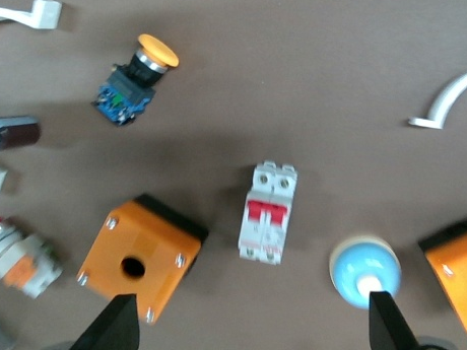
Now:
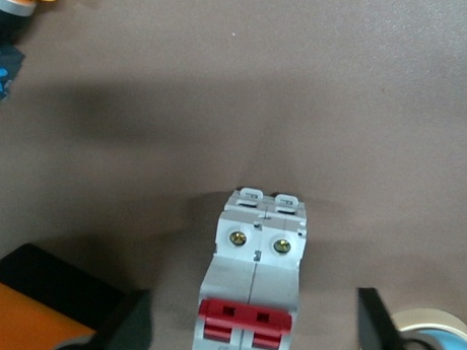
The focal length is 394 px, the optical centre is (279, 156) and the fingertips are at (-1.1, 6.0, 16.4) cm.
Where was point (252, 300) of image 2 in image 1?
[270, 202]
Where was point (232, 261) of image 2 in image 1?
[261, 190]
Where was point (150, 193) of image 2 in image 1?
[216, 165]
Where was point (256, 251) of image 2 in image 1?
[272, 186]
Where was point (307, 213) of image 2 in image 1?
[299, 177]
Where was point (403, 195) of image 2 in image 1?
[350, 168]
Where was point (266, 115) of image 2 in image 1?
[279, 125]
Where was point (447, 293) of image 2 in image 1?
[377, 225]
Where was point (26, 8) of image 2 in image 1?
[164, 69]
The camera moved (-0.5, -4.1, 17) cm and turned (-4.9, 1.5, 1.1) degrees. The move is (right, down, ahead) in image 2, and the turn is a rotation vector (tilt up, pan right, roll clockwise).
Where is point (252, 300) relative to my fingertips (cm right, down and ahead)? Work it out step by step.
In image 1: (270, 202)
Lens distortion: small
With the camera's turn undone = (270, 202) rotated by (4.9, -1.5, -1.1) degrees = (260, 168)
Shift in y = 168 - 300 = -132 px
Pixels from centre = 168 - 156 = 12 px
Depth = (focal length * move down - pixels from centre * move ahead) / shift = (394 * (-4.1) - 12 * 17) / (-132) = (-1615.4 - 204) / (-132) = -1819.4 / (-132) = 13.8 cm
Right of the camera = (x - centre x) * depth / focal length = (252 - 279) * 13.8 / 394 = -0.9 cm
Down from the camera = (y - centre y) * depth / focal length = (300 - 156) * 13.8 / 394 = 5.0 cm
Offset = (right, down, depth) - fingertips = (-0.9, 5.0, 13.8) - (-1.1, 6.0, 16.4) = (0.2, -1.0, -2.6) cm
Between the fingers? maybe
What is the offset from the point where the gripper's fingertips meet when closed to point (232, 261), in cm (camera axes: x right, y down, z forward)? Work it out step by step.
In image 1: (261, 190)
Lens distortion: small
With the camera's turn undone = (261, 190) rotated by (4.9, -1.5, -1.1) degrees = (251, 157)
Shift in y = 157 - 261 = -104 px
Pixels from centre = 157 - 156 = 1 px
Depth = (focal length * move down - pixels from centre * move ahead) / shift = (394 * (-4.1) - 1 * 17) / (-104) = (-1615.4 - 17) / (-104) = -1632.4 / (-104) = 15.7 cm
Right of the camera = (x - centre x) * depth / focal length = (232 - 279) * 15.7 / 394 = -1.9 cm
Down from the camera = (y - centre y) * depth / focal length = (261 - 156) * 15.7 / 394 = 4.2 cm
Offset = (right, down, depth) - fingertips = (-1.9, 4.2, 15.7) - (-1.1, 6.0, 16.4) = (-0.8, -1.8, -0.7) cm
Between the fingers? no
